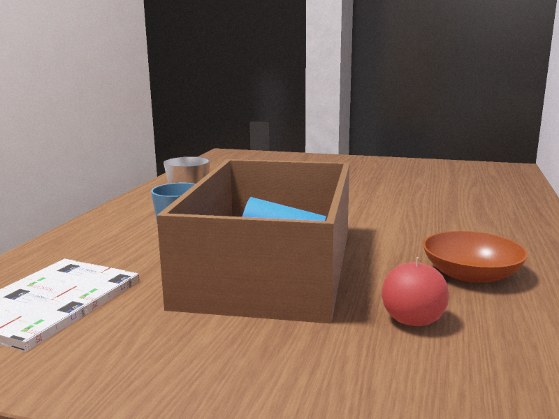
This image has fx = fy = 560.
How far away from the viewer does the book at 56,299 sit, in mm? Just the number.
675
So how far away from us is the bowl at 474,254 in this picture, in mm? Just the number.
803
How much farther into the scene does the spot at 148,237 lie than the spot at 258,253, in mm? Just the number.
289
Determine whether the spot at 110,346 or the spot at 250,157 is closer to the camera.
spot at 110,346
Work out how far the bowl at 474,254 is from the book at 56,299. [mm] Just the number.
564
